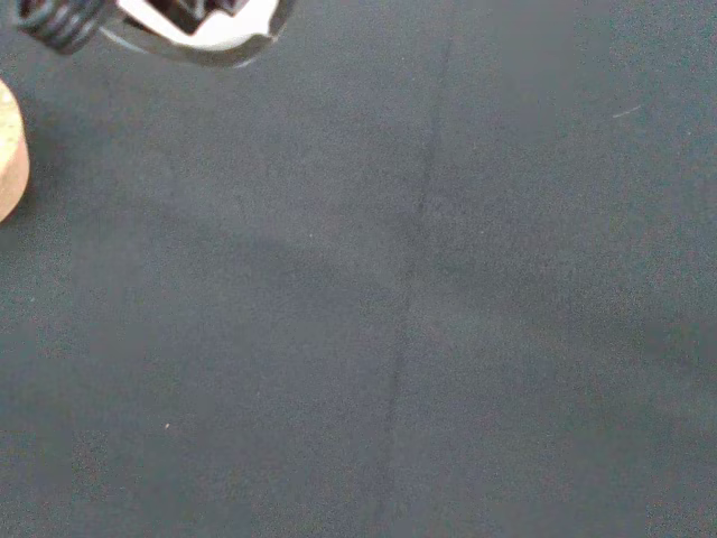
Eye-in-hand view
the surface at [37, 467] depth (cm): 25
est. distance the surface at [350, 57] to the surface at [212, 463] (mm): 236
